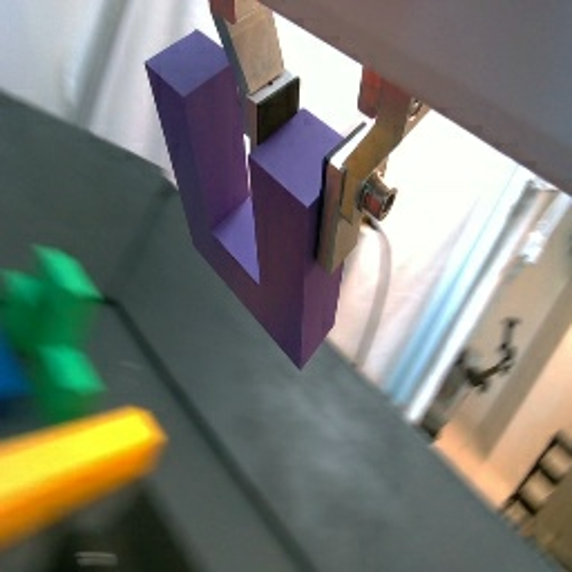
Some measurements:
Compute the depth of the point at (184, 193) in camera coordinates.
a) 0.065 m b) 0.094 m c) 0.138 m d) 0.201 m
d)
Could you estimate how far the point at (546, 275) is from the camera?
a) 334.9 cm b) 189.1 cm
b)
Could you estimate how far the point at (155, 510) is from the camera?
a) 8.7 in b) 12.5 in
b)
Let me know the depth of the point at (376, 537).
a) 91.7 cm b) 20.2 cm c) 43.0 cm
c)
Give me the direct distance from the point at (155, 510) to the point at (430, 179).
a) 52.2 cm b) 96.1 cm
a)
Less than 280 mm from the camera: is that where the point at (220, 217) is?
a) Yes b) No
a)
